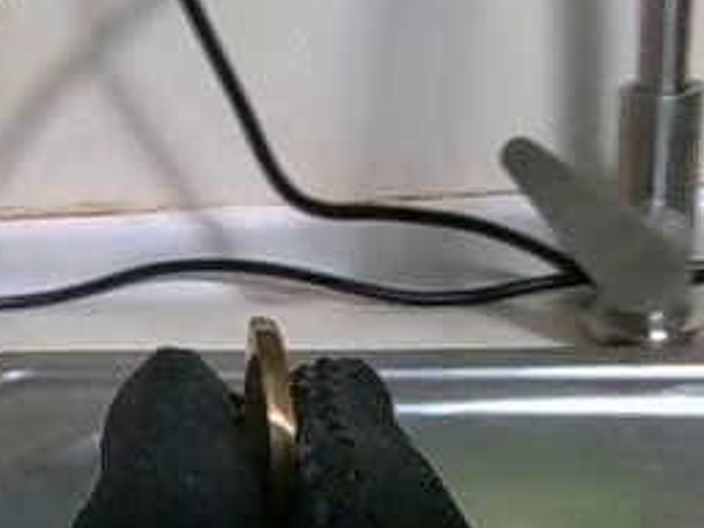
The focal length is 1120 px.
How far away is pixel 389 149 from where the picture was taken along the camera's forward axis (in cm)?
47.2

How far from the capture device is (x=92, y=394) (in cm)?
40.0

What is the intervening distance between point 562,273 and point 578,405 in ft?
0.275

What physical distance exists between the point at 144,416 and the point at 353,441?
16 millimetres

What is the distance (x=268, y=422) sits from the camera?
0.083m

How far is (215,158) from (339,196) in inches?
2.24

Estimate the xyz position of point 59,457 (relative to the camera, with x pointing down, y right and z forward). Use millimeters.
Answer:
(68, -103, 370)

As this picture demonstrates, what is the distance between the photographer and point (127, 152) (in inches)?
19.06

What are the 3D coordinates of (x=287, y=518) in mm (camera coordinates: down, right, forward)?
(18, -5, 78)

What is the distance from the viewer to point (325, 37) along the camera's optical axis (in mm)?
456

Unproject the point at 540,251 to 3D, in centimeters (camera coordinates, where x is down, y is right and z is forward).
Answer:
(-0.4, 7.1, 44.0)

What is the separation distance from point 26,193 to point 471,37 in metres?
0.211

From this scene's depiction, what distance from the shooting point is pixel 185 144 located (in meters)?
0.480

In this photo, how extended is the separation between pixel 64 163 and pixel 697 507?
11.68 inches

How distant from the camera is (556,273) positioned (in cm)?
45.6

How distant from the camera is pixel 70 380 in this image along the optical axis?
0.409 metres

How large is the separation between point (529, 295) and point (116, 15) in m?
0.208

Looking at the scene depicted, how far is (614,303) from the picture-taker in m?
0.418
